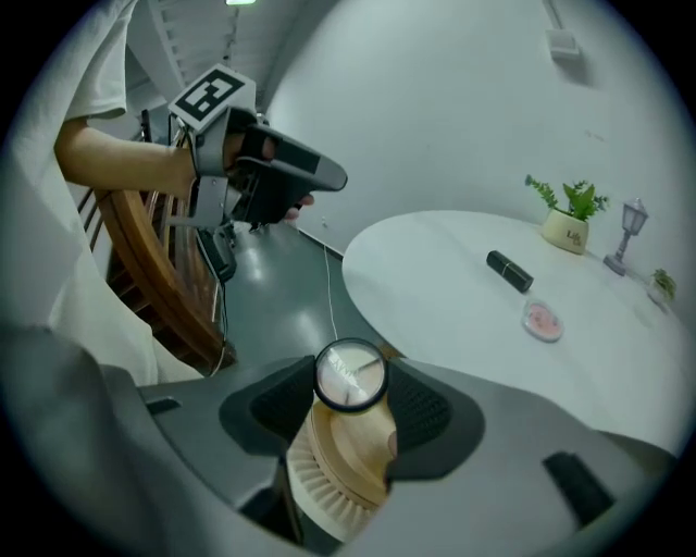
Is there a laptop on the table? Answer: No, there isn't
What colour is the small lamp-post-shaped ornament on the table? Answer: The lamp-post-shaped ornament is a greyish purple.
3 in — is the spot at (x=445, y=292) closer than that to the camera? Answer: No.
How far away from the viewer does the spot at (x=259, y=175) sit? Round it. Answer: Looks like 5 in.
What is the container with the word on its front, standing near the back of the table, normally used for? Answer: Holding a plant
